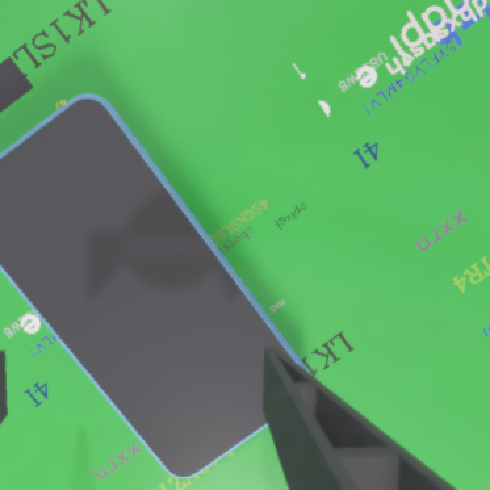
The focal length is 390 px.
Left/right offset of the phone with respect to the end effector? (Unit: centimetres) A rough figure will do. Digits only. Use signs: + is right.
-1

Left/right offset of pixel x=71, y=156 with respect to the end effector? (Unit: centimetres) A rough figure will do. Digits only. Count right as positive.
-3

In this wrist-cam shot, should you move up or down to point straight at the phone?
up

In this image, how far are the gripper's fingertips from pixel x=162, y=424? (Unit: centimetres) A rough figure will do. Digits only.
6

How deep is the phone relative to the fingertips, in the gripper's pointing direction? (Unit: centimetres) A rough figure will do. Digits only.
4

